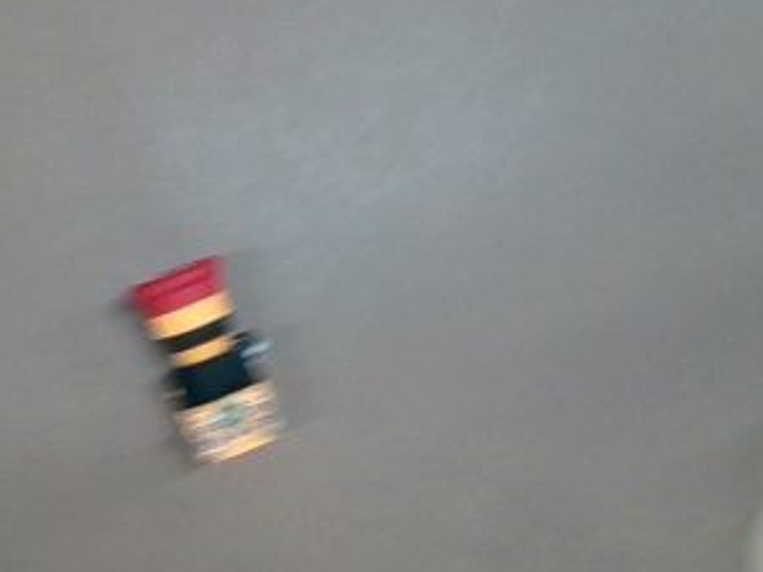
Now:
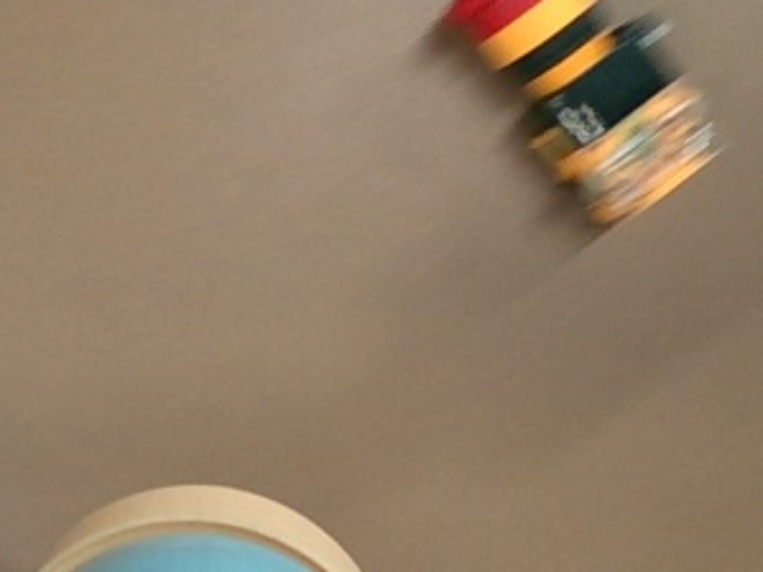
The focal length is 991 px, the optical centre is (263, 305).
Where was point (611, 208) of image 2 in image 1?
[200, 453]
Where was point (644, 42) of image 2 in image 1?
[248, 351]
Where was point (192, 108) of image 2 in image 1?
out of view
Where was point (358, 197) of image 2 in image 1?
[41, 396]
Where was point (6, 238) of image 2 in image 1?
out of view
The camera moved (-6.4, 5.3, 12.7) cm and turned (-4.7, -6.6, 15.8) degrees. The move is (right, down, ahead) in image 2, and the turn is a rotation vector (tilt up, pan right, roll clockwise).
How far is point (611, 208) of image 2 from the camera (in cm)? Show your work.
Match in image 1: (200, 453)
Lens distortion: small
With the camera's turn undone = (200, 453) rotated by (4.7, 6.6, -15.8) degrees = (344, 368)
Parallax in x = 344 − 611 = -267 px
Pixels from centre = 344 − 263 = 81 px
Depth = (focal length × move right − pixels from centre × move ahead) / parallax = (991 × (-6.4) − 81 × 12.7) / (-267) = (-6342.4 − 1028.7) / (-267) = -7371.1 / (-267) = 27.6 cm
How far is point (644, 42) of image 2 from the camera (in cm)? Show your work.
Match in image 1: (248, 351)
Lens distortion: small
With the camera's turn undone = (248, 351) rotated by (4.7, 6.6, -15.8) degrees = (363, 257)
Parallax in x = 363 − 644 = -281 px
Pixels from centre = 363 − 263 = 100 px
Depth = (focal length × move right − pixels from centre × move ahead) / parallax = (991 × (-6.4) − 100 × 12.7) / (-281) = (-6342.4 − 1270) / (-281) = -7612.4 / (-281) = 27.1 cm
